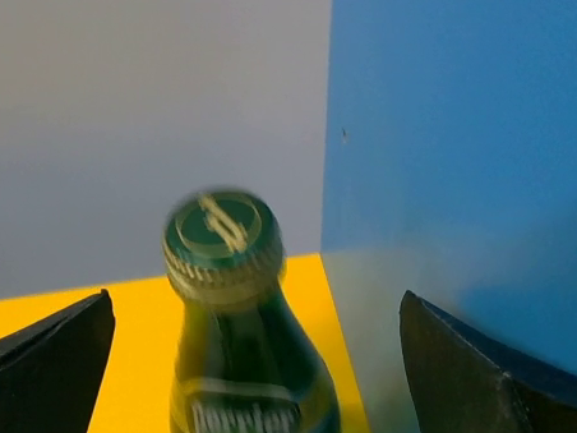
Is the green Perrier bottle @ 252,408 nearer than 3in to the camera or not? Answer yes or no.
No.
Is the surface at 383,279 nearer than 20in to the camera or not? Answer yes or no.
Yes.
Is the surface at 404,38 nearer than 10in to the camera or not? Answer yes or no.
Yes.
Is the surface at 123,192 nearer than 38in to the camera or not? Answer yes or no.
Yes.
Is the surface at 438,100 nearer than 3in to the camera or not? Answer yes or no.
No.
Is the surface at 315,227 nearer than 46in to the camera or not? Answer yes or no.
Yes.
